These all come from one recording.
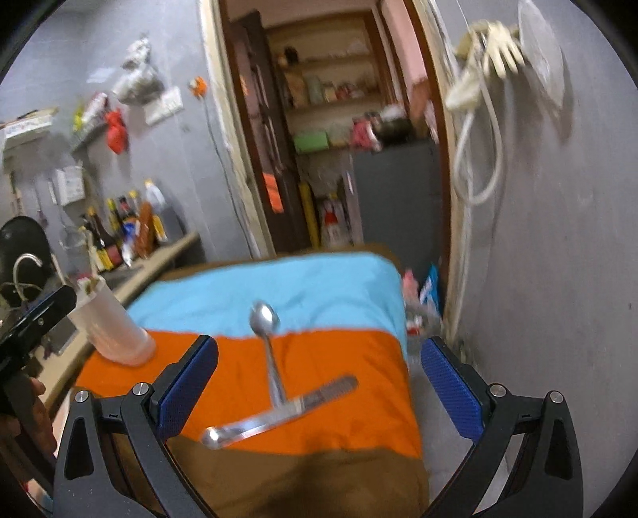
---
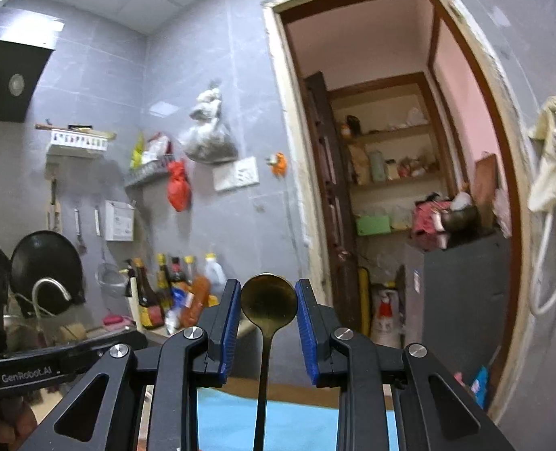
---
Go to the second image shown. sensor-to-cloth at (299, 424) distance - 29.3 centimeters
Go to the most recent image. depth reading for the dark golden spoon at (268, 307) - 11.7 centimeters
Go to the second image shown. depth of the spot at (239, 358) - 85.9 centimeters
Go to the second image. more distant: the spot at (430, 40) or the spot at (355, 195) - The spot at (355, 195)
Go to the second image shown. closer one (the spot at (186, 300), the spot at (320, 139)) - The spot at (186, 300)
